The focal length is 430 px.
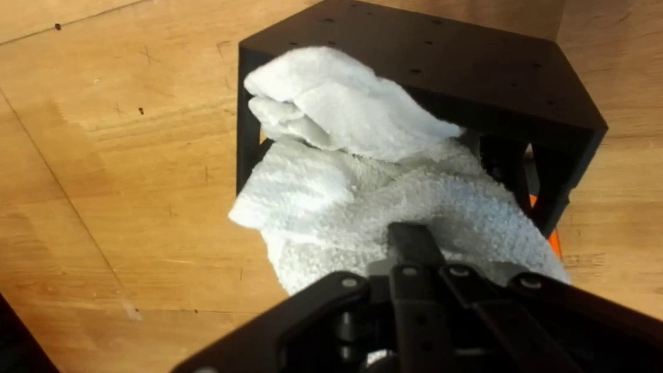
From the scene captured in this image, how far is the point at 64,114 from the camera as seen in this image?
15.41 inches

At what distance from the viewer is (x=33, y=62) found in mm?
372

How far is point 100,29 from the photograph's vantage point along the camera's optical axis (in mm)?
337

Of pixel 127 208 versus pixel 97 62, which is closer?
pixel 97 62

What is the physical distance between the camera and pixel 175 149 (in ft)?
1.225

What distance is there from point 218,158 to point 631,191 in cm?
30.2

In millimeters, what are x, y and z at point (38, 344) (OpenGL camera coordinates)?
(-451, -244, -663)

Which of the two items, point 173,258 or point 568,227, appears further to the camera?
point 173,258

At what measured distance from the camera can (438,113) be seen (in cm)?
16.5

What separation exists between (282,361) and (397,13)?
0.727 ft

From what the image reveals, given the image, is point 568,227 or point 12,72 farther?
point 12,72

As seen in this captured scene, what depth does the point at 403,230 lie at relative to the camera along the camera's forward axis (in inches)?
6.29

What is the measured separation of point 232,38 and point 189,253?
225 mm

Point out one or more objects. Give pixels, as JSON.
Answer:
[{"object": "white towel", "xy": [358, 192]}]

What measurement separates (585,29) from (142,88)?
31.4 centimetres

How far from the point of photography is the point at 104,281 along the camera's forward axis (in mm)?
502

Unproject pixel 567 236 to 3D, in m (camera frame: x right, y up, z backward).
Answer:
(0.169, -0.036, -0.310)

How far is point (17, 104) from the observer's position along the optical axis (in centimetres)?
40.1
